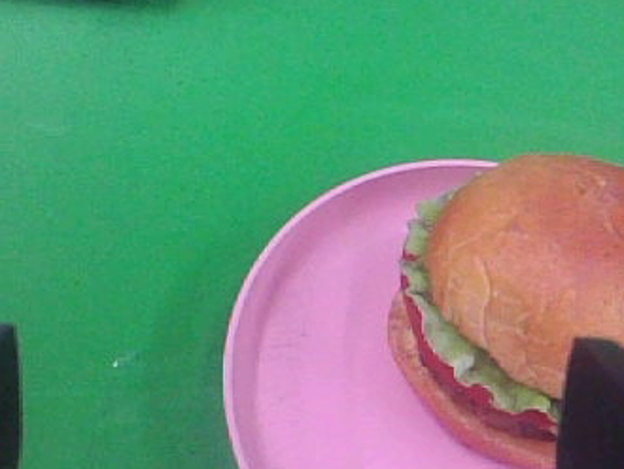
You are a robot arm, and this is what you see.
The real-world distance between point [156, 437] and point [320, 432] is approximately 65 mm.
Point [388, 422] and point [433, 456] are 22 mm apart.
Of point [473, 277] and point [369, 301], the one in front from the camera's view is point [473, 277].
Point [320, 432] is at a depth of 381 mm.
